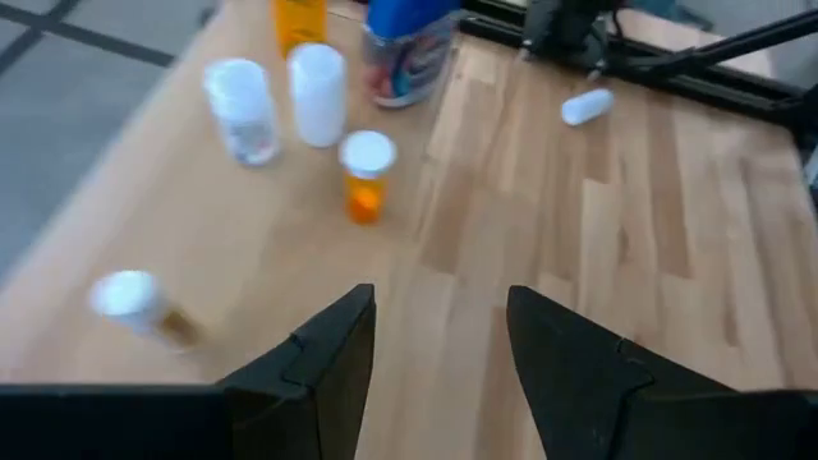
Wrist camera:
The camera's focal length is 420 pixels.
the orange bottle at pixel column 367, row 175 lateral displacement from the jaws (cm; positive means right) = -3.4
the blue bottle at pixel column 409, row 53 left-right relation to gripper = left
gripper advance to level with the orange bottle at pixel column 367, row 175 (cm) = 11.8
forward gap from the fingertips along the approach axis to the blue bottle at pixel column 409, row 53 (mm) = 196
